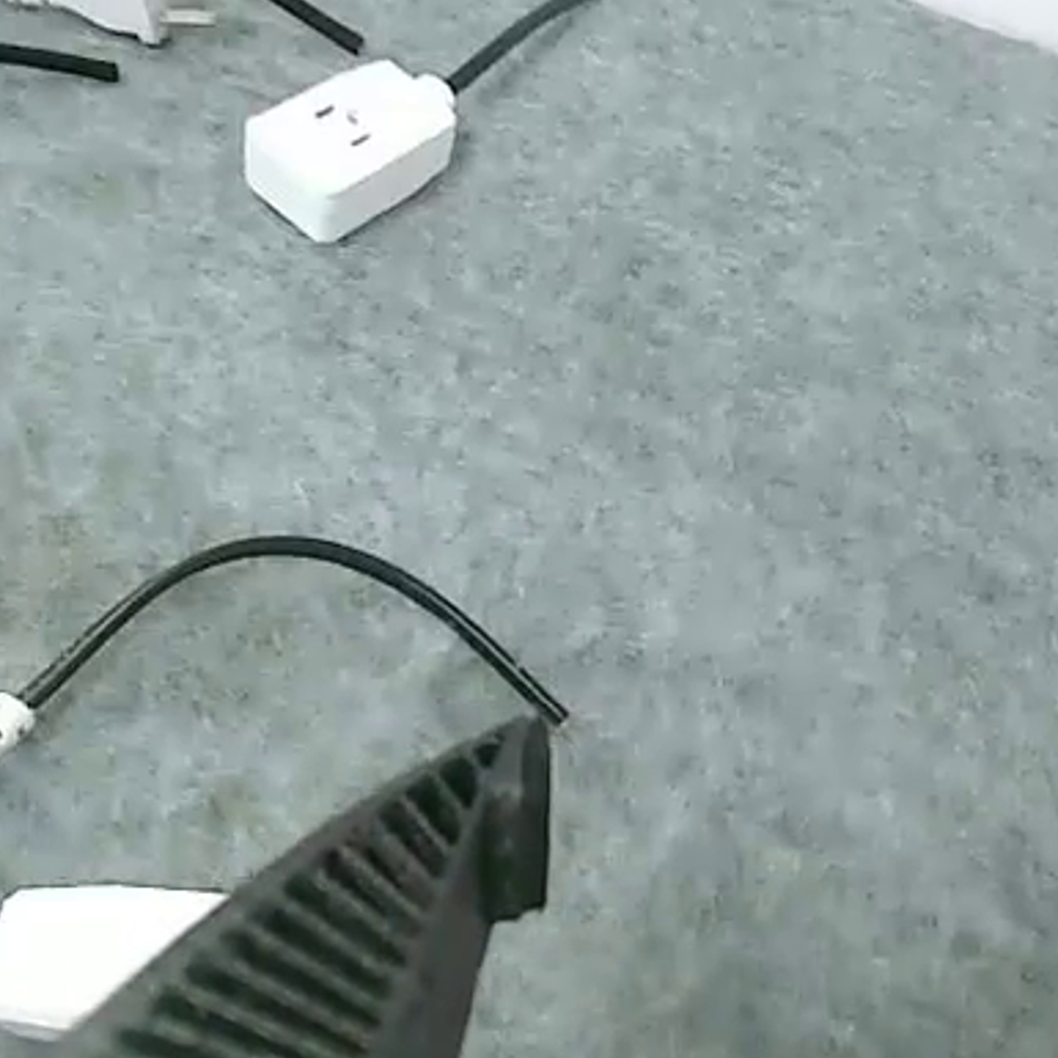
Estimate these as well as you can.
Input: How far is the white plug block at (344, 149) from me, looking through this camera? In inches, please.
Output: 11.9in.
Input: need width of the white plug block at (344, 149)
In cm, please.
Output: 3.5cm.
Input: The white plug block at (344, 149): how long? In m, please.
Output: 0.056m.
